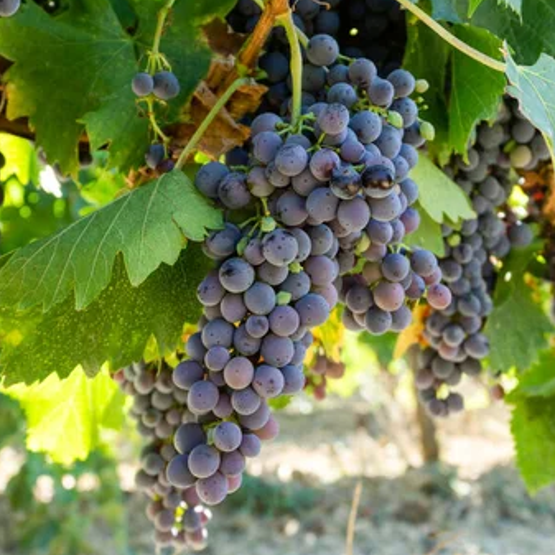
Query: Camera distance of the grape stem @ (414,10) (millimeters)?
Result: It's 610mm away.
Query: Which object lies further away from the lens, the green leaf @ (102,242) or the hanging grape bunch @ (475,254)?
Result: Farther: the hanging grape bunch
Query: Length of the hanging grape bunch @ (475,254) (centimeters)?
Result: It comes to about 18.7cm.
